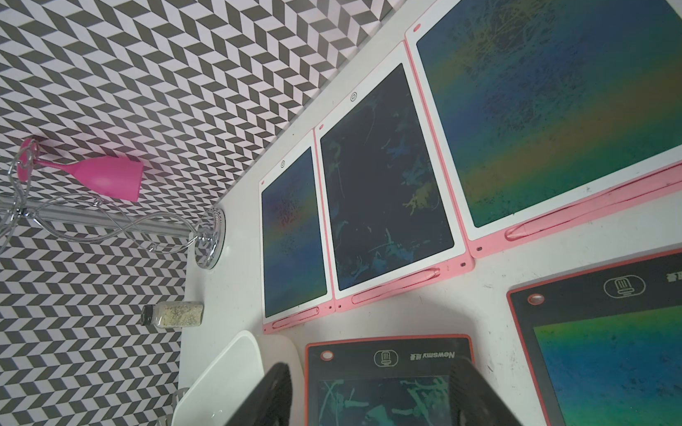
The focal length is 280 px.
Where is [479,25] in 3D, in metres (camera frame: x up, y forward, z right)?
(0.168, 0.268, 0.134)

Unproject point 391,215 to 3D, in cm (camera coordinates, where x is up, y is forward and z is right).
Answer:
(-0.2, 30.3, 5.6)

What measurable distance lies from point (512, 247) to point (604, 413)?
0.107 metres

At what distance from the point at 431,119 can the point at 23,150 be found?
0.571 m

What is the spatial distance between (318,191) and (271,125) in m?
0.206

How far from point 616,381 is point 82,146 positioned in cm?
74.8

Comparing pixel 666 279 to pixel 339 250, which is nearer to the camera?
pixel 666 279

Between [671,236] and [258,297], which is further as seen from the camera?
[258,297]

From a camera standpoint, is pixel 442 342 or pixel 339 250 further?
pixel 339 250

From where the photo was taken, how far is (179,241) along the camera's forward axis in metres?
0.826

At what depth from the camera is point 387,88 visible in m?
0.339

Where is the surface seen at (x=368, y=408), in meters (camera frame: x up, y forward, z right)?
(-0.159, 0.240, 0.024)

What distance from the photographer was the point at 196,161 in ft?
1.932

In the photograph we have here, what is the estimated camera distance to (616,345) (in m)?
0.169

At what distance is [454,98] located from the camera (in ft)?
0.897

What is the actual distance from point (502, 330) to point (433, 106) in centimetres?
20.6

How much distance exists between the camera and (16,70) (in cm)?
37.7

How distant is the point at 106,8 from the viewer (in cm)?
33.4

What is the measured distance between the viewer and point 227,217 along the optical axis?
64.9 cm

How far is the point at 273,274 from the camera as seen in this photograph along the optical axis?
452 millimetres

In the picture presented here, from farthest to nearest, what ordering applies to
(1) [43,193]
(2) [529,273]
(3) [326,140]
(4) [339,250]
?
(1) [43,193]
(3) [326,140]
(4) [339,250]
(2) [529,273]

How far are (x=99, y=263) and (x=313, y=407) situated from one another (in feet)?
2.378

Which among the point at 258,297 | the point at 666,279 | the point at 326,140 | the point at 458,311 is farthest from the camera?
the point at 258,297
